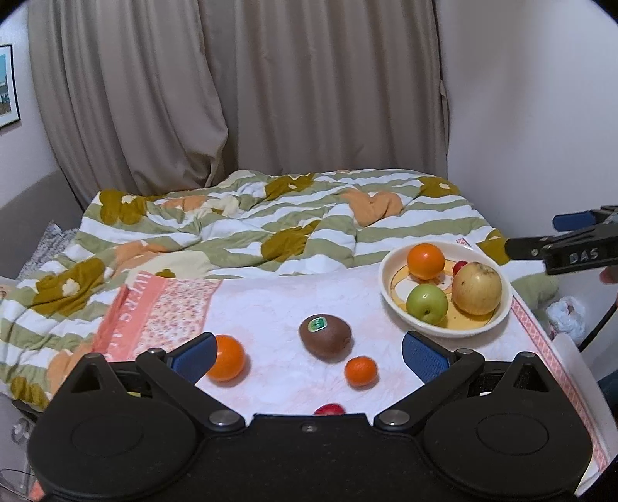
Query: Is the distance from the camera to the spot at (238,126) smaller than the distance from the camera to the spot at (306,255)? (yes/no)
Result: No
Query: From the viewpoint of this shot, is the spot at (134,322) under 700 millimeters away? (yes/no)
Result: Yes
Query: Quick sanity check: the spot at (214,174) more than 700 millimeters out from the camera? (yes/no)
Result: Yes
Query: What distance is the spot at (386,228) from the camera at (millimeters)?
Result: I'd estimate 902 millimeters.
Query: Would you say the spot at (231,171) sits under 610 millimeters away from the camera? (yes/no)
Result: No
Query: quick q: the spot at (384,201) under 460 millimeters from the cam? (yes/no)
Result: No
